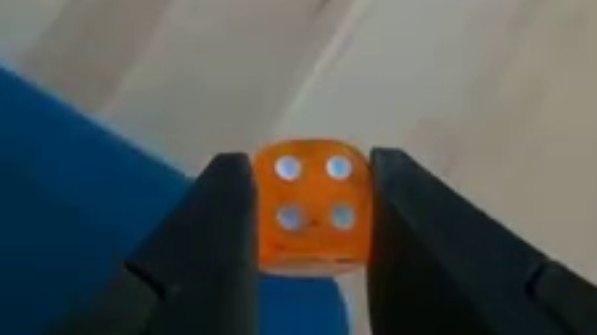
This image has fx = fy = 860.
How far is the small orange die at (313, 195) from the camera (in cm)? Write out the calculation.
Physical size ~ 1.6 cm
Edge pixels: (313, 141), (313, 273)
Size in pixels = 273 - 141 = 132 px
Distance = focal length * physical size / size in pixels = 860 * 1.6 / 132 = 10.4 cm
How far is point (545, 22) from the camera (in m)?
0.25
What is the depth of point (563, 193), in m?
0.23
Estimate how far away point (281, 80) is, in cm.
24.2
